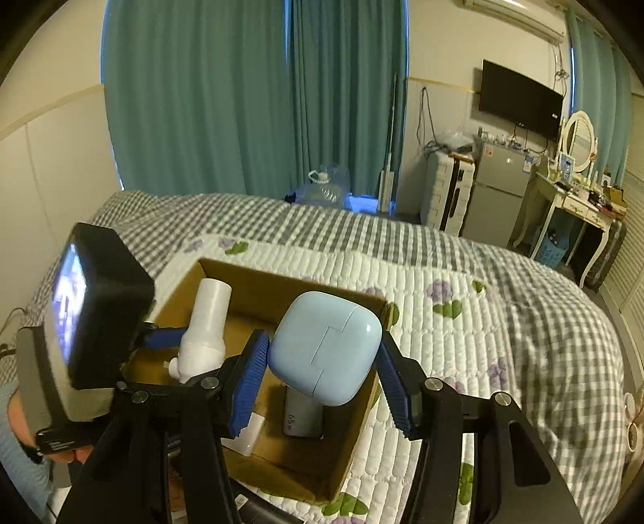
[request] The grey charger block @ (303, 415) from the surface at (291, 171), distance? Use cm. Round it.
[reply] Looks like 214 centimeters.
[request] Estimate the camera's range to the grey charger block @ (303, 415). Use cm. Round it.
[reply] Close to 22 centimeters.
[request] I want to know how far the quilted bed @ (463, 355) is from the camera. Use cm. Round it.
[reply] Roughly 26 centimeters from the viewpoint.
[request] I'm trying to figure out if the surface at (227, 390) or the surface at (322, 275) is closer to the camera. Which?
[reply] The surface at (227, 390) is nearer.
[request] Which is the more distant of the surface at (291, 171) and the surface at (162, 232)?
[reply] My answer is the surface at (291, 171).
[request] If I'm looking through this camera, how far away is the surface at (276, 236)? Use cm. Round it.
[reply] I'd estimate 46 centimeters.
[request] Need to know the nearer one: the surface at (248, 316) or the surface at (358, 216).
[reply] The surface at (248, 316), it seems.
